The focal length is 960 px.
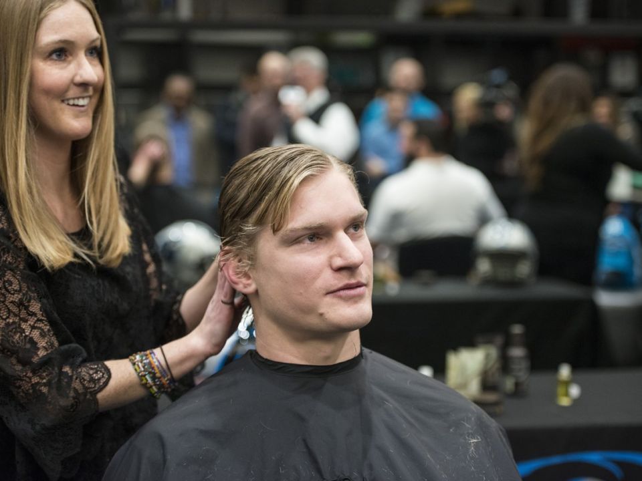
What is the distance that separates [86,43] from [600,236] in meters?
3.33

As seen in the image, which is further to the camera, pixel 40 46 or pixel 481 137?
pixel 481 137

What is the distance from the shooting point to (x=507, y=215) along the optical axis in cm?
663

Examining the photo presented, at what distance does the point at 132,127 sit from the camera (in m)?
8.06

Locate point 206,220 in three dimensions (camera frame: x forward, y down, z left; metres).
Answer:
(4.62, -0.09, 0.55)

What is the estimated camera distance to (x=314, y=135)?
5637 mm

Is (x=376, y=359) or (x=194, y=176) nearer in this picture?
(x=376, y=359)

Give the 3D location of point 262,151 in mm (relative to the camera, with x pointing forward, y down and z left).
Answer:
(1586, -147, 96)

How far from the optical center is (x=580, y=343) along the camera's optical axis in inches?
165

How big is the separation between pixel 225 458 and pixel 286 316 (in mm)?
241

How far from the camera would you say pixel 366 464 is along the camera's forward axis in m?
1.53

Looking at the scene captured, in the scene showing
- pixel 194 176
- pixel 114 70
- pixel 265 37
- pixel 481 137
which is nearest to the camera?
pixel 114 70

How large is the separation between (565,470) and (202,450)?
117 centimetres

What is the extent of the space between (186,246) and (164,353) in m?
2.15

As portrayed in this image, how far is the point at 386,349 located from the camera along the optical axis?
3971mm

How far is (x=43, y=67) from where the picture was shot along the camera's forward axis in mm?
1585

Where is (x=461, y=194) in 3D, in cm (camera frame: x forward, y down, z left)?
(464, -22, -68)

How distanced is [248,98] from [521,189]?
2026 millimetres

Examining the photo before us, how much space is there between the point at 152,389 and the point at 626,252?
9.85 feet

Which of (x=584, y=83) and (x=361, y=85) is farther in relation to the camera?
(x=361, y=85)

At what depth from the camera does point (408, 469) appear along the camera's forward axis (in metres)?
1.53

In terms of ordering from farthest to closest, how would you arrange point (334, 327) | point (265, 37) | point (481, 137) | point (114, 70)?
point (265, 37) → point (481, 137) → point (114, 70) → point (334, 327)

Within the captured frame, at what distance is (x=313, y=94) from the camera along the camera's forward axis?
597cm
